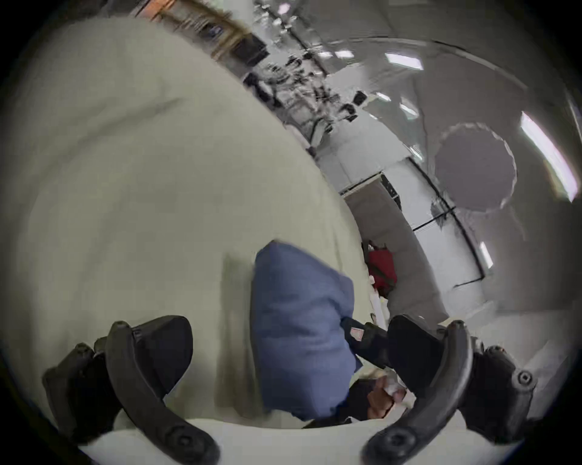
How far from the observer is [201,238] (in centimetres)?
13.1

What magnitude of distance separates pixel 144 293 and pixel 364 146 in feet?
11.389

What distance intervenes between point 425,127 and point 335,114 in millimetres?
6795

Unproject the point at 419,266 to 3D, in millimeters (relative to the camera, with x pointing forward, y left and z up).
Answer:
(827, -761, -200)

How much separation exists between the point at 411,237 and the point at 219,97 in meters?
1.168

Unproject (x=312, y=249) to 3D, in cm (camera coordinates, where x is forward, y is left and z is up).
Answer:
(31.9, -4.1, -3.0)

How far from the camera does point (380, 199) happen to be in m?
1.170

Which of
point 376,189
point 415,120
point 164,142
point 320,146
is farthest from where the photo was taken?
point 415,120

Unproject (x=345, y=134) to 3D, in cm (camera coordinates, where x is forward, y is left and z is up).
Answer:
(308.3, -112.0, 204.7)

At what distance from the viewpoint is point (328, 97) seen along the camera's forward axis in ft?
5.715

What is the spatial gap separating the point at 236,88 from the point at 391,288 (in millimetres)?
1219

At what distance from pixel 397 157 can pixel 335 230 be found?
108.93 inches

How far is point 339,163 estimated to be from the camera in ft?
9.881

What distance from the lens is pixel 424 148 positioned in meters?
5.611

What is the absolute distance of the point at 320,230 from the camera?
41.2 cm

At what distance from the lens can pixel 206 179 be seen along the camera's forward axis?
0.542ft

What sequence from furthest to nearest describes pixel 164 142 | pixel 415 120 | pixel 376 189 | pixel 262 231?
pixel 415 120
pixel 376 189
pixel 262 231
pixel 164 142

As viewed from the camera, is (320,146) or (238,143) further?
(320,146)

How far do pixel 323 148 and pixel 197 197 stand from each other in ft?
12.163

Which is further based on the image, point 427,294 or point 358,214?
point 358,214

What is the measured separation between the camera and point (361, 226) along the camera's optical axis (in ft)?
3.878

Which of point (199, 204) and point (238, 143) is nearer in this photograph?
point (199, 204)

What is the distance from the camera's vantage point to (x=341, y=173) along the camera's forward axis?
2.938 m
